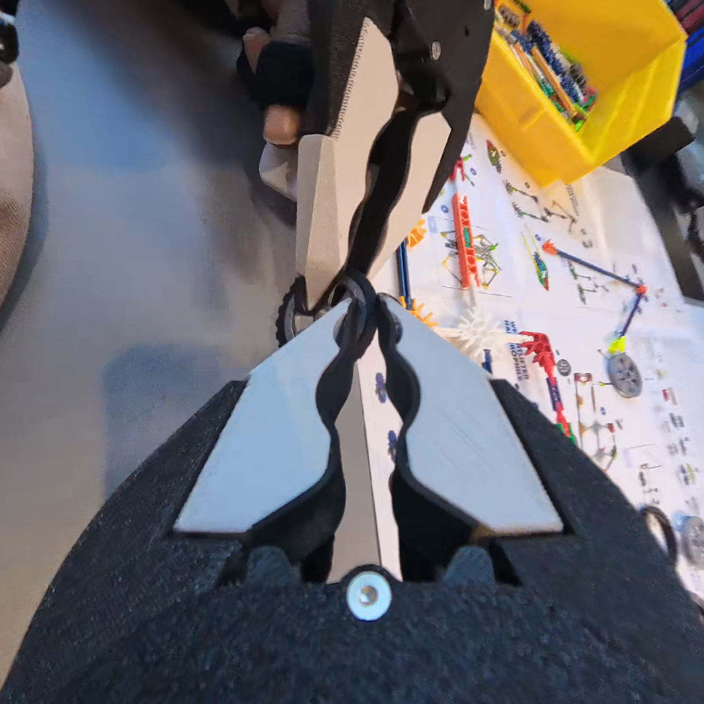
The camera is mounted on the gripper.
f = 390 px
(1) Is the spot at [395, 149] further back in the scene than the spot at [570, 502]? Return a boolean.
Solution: True
